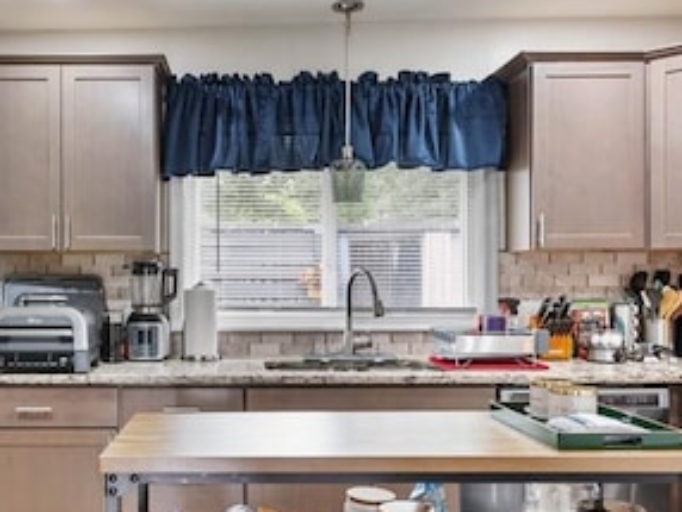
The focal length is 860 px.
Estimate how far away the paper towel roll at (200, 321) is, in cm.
368.8
